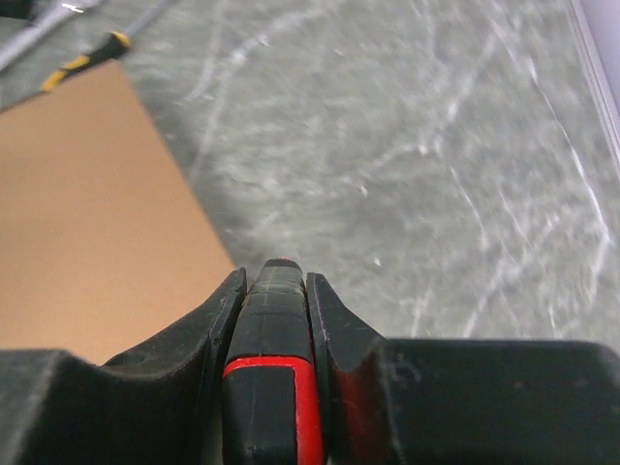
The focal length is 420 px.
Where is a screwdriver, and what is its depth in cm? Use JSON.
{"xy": [115, 46], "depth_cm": 40.1}
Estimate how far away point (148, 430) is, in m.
0.05
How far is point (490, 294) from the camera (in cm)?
37.6
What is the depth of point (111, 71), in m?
0.34
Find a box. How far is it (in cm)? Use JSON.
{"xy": [76, 256], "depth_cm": 29.8}
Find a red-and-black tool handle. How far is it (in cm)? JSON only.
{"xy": [272, 431], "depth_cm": 7.1}
